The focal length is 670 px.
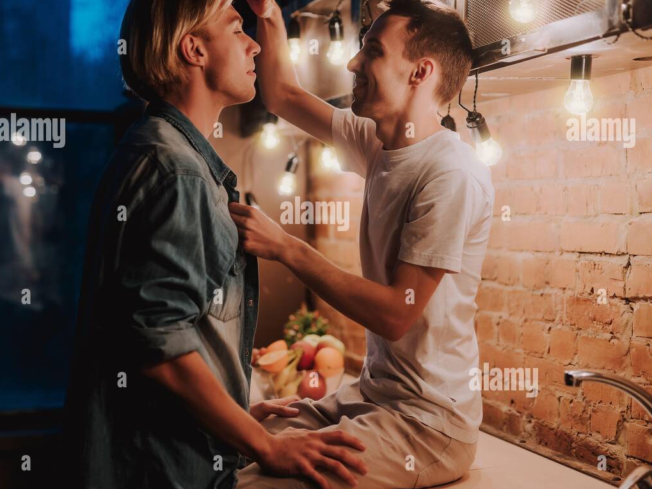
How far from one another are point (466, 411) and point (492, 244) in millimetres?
754

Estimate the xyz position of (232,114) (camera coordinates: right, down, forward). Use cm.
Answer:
(-42, -59, 301)

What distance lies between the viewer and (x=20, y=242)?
3.17 meters

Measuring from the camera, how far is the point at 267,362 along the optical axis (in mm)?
2419

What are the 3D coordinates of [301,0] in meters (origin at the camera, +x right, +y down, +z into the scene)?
(-0.09, -0.85, 2.32)

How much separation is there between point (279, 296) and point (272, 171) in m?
0.58

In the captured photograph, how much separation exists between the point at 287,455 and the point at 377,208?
623 millimetres

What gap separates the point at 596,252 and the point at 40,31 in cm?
281

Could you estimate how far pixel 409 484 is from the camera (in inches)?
58.0

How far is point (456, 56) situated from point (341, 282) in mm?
629

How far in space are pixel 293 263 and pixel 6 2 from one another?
2597 mm

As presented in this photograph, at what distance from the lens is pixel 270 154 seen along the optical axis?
120 inches

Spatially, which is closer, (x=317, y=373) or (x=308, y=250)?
(x=308, y=250)

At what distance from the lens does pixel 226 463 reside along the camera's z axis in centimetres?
130

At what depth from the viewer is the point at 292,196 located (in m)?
3.14

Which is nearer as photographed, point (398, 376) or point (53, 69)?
point (398, 376)

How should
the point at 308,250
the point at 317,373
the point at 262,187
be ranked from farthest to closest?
the point at 262,187 → the point at 317,373 → the point at 308,250

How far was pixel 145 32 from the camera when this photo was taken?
4.47 feet

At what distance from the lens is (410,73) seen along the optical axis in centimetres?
162

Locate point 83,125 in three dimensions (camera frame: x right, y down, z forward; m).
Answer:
(-1.19, -0.58, 3.24)

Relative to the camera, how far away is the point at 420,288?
4.60ft

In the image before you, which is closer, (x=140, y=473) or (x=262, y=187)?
(x=140, y=473)

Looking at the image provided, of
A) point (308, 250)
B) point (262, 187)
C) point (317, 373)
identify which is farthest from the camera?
point (262, 187)
